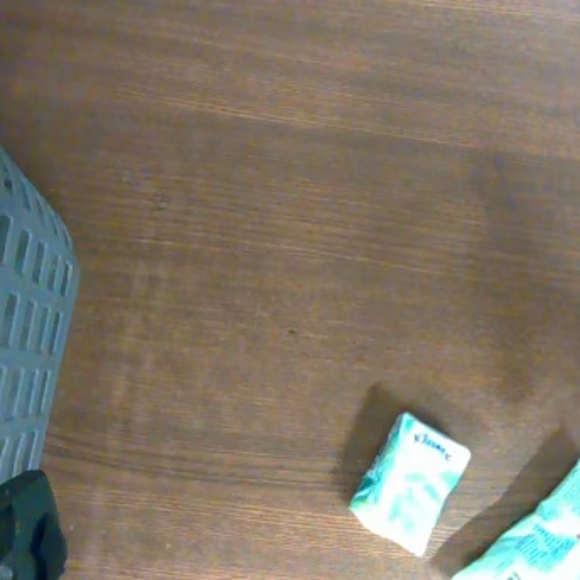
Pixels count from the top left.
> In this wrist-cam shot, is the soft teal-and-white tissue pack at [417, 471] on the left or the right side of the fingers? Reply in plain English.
Compared with the jaws, the soft teal-and-white tissue pack at [417, 471] is off to the right.
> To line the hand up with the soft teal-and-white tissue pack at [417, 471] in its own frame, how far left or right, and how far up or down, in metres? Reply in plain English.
The sideways and vertical offset from the gripper's axis to the soft teal-and-white tissue pack at [417, 471] is 0.056 m right and 0.181 m down.
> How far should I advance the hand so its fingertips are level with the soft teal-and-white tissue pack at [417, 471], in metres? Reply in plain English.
The approach depth from the fingertips to the soft teal-and-white tissue pack at [417, 471] is about 0.202 m.
